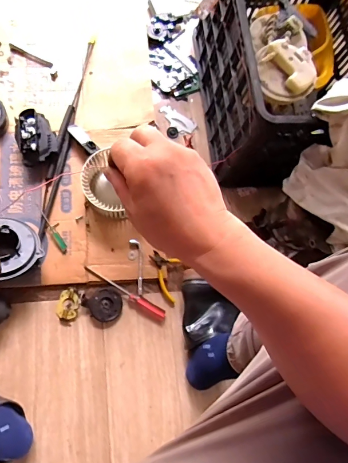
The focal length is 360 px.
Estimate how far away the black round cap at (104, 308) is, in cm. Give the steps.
Opposite edges: (82, 305), (123, 305)
Real span across the view ≈ 8.7 cm
Span in the image = 123 − 82 = 41 px
Depth = focal length × real span ÷ span in the image = 360 × 8.7 ÷ 41 = 76.4 cm
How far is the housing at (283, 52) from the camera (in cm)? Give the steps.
Opposite edges: (273, 13), (294, 103)
Real span across the view ≈ 17.3 cm
Span in the image = √((294 − 273)² + (103 − 13)²) = 92 px
Depth = focal length × real span ÷ span in the image = 360 × 17.3 ÷ 92 = 67.7 cm
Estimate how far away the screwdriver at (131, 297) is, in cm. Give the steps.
Opposite edges: (84, 267), (164, 319)
Real span across the view ≈ 20.8 cm
Span in the image = √((164 − 84)² + (319 − 267)²) = 95 px
Depth = focal length × real span ÷ span in the image = 360 × 20.8 ÷ 95 = 78.8 cm
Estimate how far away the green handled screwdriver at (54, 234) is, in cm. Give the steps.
Opposite edges: (41, 212), (66, 252)
Real span across the view ≈ 10.4 cm
Span in the image = √((66 − 41)² + (252 − 212)²) = 47 px
Depth = focal length × real span ÷ span in the image = 360 × 10.4 ÷ 47 = 79.7 cm
